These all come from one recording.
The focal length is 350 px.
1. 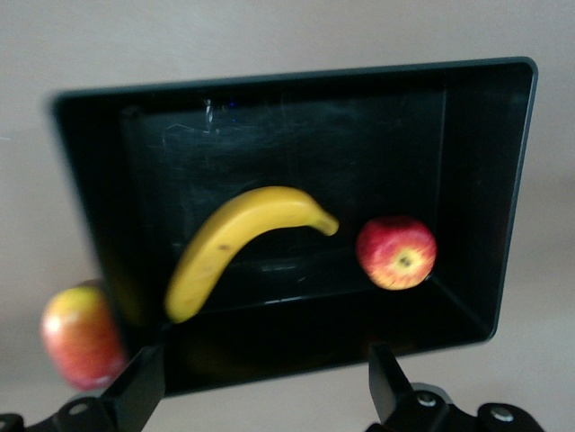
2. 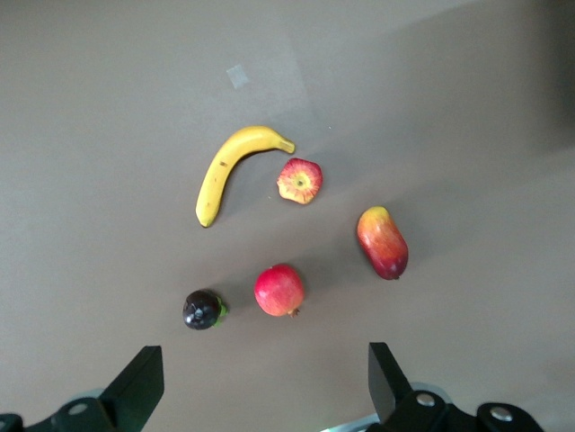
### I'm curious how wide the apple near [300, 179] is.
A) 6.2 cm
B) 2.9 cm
A

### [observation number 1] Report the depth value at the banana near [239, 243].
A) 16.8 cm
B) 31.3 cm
B

